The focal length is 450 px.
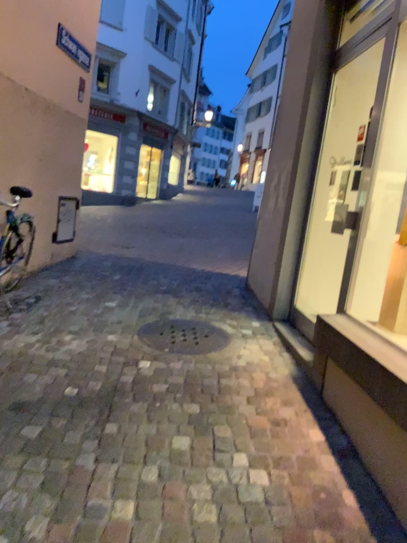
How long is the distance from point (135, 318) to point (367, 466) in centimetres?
223

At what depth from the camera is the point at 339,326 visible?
259cm

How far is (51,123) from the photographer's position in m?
4.65

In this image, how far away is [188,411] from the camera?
245cm

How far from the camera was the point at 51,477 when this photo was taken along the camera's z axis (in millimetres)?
1854

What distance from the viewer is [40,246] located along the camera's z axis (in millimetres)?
4684

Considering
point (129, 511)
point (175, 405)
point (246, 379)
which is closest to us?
point (129, 511)

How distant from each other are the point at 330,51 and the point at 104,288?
2.94 m

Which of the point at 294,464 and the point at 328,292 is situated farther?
the point at 328,292

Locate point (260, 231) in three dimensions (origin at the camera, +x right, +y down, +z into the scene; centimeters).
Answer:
(60, -35, 466)

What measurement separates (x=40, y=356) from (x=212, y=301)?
195 centimetres

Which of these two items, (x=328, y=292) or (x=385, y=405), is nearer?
(x=385, y=405)

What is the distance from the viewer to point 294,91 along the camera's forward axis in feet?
12.8

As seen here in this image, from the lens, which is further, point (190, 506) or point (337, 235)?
point (337, 235)

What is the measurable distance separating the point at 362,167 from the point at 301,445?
169 cm

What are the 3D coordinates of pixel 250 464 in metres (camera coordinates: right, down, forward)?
(0.21, 0.89, 2.04)

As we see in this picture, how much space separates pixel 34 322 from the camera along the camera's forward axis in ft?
11.2

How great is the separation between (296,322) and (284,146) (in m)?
1.63

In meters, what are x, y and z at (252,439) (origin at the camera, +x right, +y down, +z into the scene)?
(0.24, 0.85, 2.23)

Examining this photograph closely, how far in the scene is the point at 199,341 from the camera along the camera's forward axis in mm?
3447

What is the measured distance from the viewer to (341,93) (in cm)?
382

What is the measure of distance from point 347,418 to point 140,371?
1.29 metres

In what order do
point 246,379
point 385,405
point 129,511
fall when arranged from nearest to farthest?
point 129,511 → point 385,405 → point 246,379
